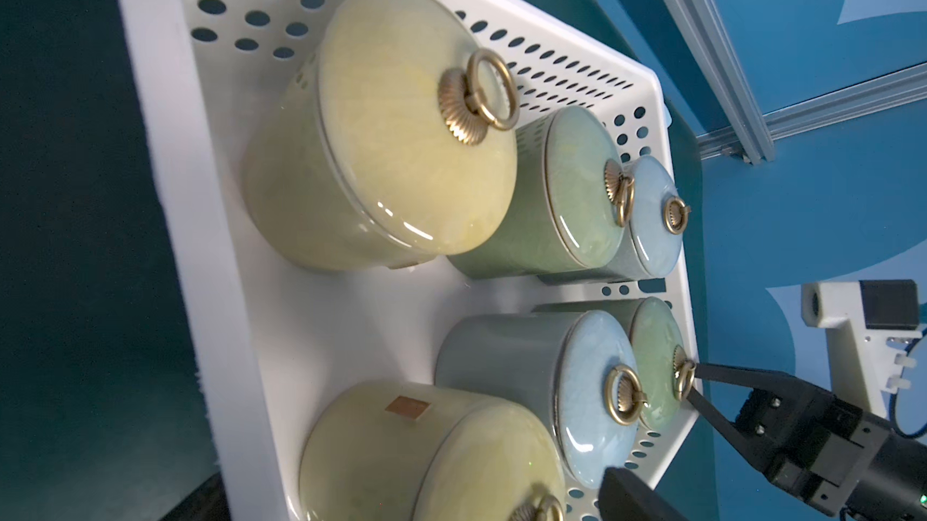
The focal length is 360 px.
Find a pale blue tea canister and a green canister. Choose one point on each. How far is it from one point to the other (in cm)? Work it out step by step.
Pale blue tea canister: pixel (555, 362), depth ~ 16.0 cm
Green canister: pixel (562, 227), depth ~ 16.5 cm
Offset across the image ~ 5.6 cm
Depth offset = 16.5 - 16.0 = 0.5 cm
Distance = sqrt(offset across the image**2 + depth offset**2) = sqrt(5.6**2 + 0.5**2) = 5.6 cm
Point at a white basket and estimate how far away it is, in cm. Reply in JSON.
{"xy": [295, 333], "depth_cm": 16.2}
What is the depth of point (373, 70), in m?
0.103
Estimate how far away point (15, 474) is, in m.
0.110
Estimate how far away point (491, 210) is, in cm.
12.3
